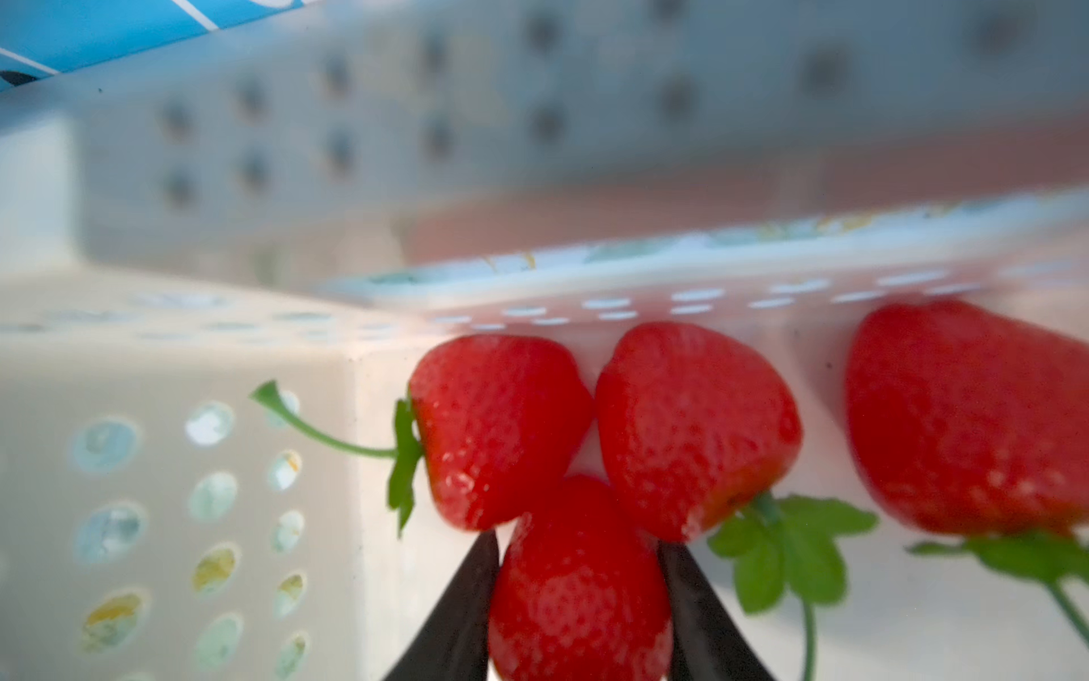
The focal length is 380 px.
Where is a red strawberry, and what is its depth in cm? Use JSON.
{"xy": [580, 622], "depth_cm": 6.4}
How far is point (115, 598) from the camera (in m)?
0.072
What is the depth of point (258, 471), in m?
0.095
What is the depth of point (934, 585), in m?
0.086
